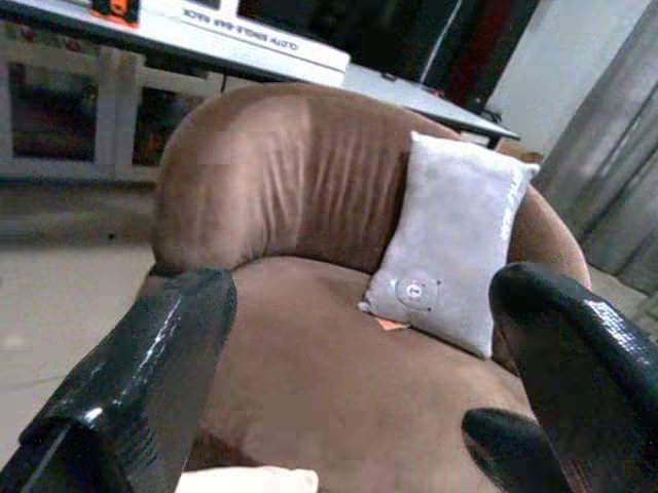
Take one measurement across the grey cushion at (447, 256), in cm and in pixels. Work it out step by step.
True span ≈ 40.1 cm
Edges: (425, 330), (481, 147)
Span in pixels = √((481 - 425)² + (330 - 147)²) = 191 px
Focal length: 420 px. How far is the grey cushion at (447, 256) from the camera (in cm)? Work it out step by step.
Distance = focal length × true span / span in pixels = 420 × 40.1 / 191 = 88.2 cm
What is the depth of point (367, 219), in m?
0.96
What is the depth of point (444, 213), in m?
0.83
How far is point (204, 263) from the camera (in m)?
0.76
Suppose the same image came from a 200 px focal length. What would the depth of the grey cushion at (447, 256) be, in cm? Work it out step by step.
Distance = focal length × true span / span in pixels = 200 × 40.1 / 191 = 42.0 cm
